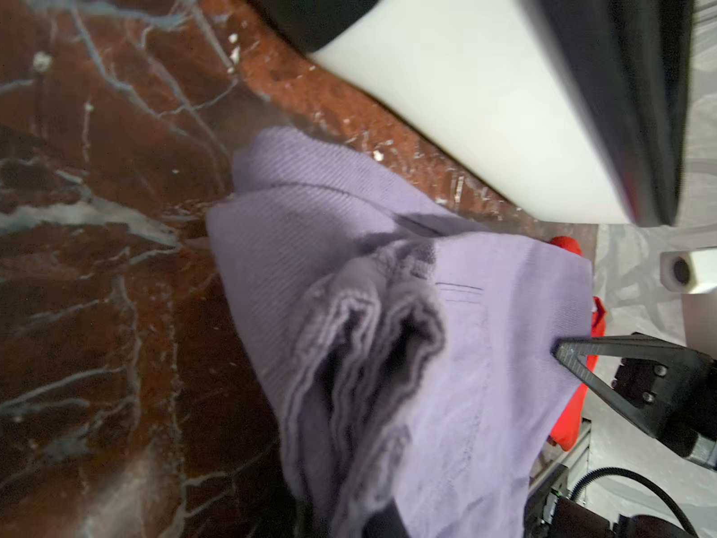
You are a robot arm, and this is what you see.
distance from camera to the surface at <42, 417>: 8.0 cm.
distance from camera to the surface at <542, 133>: 14.7 cm.
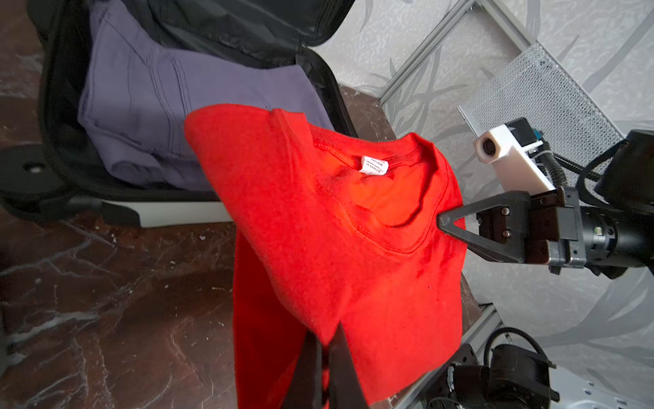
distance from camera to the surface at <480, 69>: 65.1 cm.
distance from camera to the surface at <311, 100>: 44.4 cm.
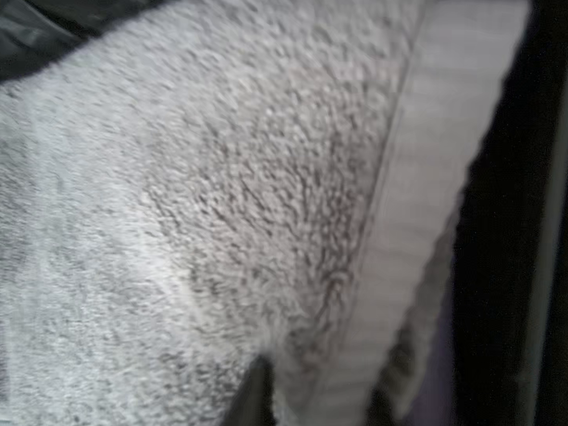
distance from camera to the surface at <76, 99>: 12.1 cm.
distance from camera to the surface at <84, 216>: 12.4 cm.
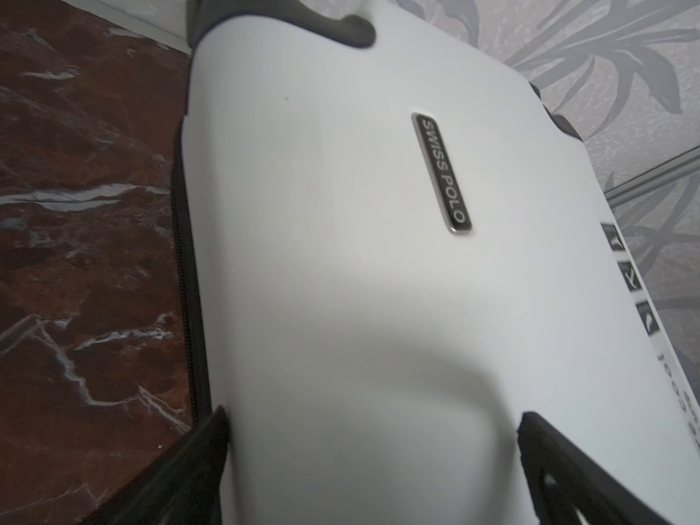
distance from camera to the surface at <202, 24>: 12.7 cm.
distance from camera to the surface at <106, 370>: 22.7 cm.
